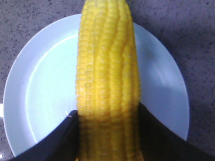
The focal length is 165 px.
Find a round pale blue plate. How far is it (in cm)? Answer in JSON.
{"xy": [44, 87], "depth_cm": 18.8}
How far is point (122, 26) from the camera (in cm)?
11.1
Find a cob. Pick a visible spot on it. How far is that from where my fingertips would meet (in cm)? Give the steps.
Where the fingertips would meet: at (110, 121), depth ≈ 11.7 cm
Cob: at (107, 84), depth ≈ 10.3 cm
Ahead = object depth - fingertip depth = 10.3 - 11.7 = -1.4 cm
Right of the fingertips ≈ -0.2 cm
Down from the fingertips ≈ -2.7 cm
Straight-line distance = √(ahead² + right² + down²) = √((-1.4)² + (-0.2)² + (-2.7)²) = 3.0 cm
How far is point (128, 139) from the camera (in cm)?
7.6
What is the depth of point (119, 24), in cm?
11.1
